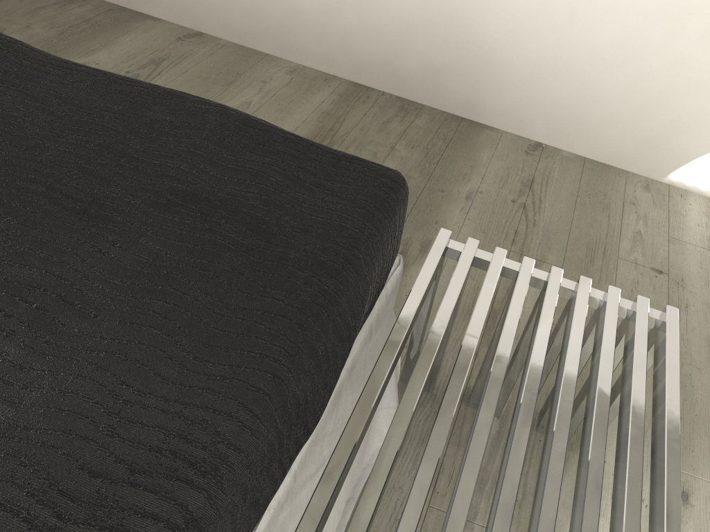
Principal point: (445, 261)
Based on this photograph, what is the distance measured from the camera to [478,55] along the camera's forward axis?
9.00 feet

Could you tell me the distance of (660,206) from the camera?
273 centimetres

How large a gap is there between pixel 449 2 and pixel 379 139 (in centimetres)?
66

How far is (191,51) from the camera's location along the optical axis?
2907 millimetres

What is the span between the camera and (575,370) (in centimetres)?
121

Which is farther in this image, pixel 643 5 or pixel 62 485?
pixel 643 5

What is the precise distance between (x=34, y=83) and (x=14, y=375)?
2.24 feet

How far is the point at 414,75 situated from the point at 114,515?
8.33ft

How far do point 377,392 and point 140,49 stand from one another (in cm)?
250

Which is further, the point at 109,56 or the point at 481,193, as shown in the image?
the point at 109,56

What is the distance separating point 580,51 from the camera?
103 inches

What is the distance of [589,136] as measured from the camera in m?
2.84

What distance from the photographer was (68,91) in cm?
117

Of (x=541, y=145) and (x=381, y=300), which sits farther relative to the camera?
(x=541, y=145)

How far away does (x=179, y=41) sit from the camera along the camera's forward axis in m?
2.96

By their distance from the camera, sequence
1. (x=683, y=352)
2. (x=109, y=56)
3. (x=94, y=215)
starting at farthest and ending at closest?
1. (x=109, y=56)
2. (x=683, y=352)
3. (x=94, y=215)

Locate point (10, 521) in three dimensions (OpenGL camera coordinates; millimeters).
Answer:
(-444, -266, -618)

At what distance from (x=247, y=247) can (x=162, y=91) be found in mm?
488

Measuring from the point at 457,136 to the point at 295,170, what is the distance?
1.78 m

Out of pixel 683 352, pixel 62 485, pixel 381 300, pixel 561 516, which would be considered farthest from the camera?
pixel 683 352

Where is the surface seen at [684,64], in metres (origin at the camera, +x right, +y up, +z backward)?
(1.00, 0.82, -2.52)

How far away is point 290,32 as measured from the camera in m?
2.93

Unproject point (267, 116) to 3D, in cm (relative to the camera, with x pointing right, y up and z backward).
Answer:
(-78, 63, -264)
